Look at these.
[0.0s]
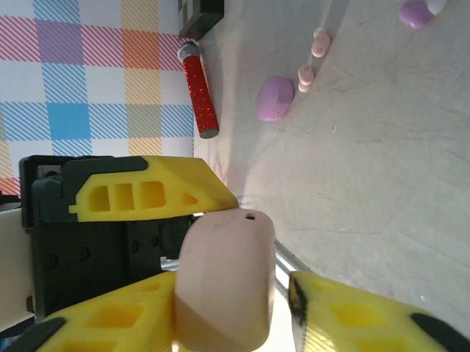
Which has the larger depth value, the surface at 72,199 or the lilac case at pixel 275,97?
The lilac case at pixel 275,97.
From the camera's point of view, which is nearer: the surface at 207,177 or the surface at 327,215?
The surface at 207,177.
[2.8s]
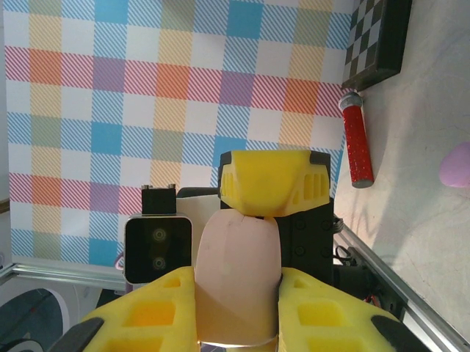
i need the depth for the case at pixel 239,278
About 3.4 inches.
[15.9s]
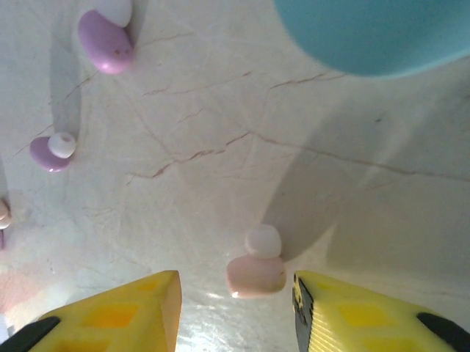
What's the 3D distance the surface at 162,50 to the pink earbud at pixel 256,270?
About 3.2 inches.
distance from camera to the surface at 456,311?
About 2.9 inches.
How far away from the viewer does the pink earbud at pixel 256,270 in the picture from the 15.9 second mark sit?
About 3.7 inches.
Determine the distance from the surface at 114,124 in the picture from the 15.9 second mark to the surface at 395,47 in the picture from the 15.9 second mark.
About 4.2 inches.
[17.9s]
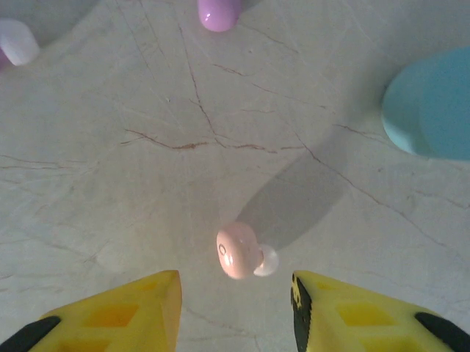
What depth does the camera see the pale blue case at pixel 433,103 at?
About 3.8 inches.
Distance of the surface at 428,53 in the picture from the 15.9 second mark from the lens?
About 2.4 inches.
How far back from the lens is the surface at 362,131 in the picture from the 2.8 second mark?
About 23.8 inches.
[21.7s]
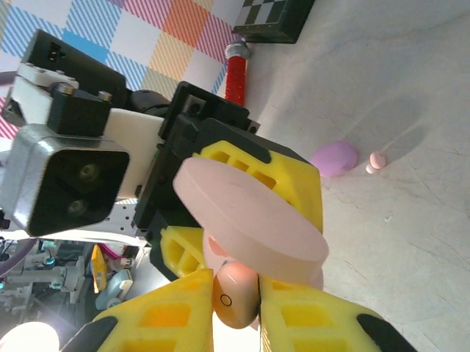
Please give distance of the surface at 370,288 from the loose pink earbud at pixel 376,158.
About 5.8 inches.
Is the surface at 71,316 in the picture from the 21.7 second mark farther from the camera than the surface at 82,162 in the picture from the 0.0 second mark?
Yes.
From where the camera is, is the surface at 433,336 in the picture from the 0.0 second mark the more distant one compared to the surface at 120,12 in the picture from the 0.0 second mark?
No.
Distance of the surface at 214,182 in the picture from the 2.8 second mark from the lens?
About 32.4 inches.
